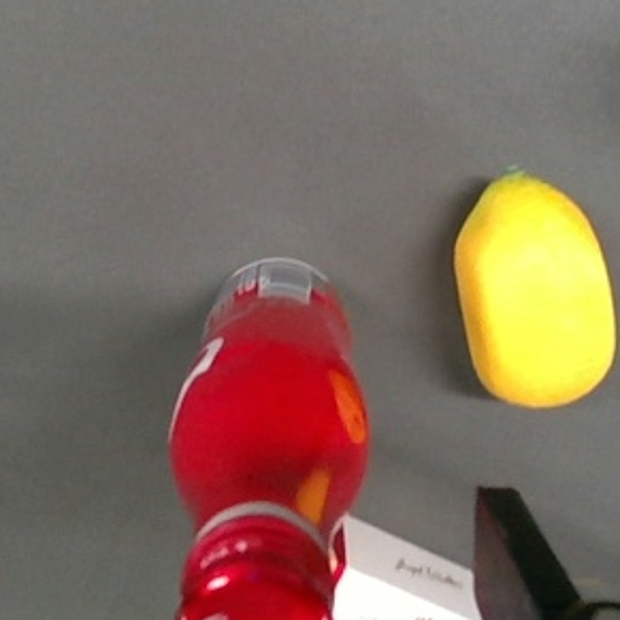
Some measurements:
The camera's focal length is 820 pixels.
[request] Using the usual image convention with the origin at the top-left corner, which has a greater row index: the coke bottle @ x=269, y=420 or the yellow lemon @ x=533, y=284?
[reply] the coke bottle
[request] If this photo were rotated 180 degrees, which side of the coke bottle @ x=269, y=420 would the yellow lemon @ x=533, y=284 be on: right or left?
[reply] left
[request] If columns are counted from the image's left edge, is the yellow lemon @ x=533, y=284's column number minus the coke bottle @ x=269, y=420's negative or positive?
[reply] positive
